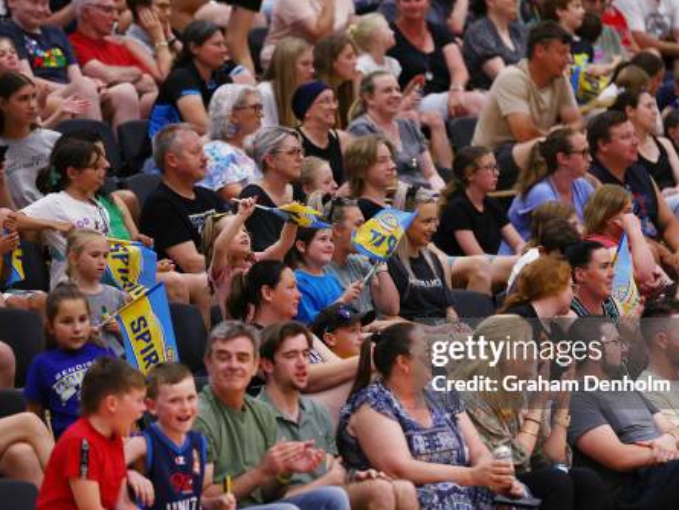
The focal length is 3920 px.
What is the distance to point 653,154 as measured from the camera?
20.0m

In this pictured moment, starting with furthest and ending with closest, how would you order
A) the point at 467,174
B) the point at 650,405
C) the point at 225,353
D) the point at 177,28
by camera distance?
the point at 177,28
the point at 467,174
the point at 650,405
the point at 225,353

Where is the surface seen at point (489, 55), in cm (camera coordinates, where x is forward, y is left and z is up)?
(2209, -84, 112)

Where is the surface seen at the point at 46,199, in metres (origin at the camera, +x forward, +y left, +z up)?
(15.17, 1.13, 0.22)

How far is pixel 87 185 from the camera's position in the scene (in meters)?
15.3

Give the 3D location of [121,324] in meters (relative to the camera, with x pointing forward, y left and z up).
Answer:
(13.48, 0.75, -0.24)

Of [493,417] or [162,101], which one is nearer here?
[493,417]

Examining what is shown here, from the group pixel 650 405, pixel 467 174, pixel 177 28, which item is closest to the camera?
pixel 650 405

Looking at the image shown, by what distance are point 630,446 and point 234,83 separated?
5329mm

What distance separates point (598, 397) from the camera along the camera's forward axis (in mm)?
14095

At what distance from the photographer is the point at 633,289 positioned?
16216 mm

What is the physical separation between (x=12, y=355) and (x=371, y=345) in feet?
4.01

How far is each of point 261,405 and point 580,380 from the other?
180 centimetres

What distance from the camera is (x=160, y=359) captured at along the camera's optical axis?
13.5 meters

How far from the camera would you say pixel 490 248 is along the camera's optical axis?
1772 centimetres

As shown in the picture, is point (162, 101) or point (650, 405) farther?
point (162, 101)

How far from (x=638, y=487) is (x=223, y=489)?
8.21 ft

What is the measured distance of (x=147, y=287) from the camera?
46.6 ft

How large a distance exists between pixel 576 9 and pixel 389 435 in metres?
10.0

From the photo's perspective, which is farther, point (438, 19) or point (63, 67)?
point (438, 19)

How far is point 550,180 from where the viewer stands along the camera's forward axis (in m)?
18.0

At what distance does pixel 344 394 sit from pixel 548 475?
32.2 inches

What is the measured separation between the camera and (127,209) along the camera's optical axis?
52.1ft
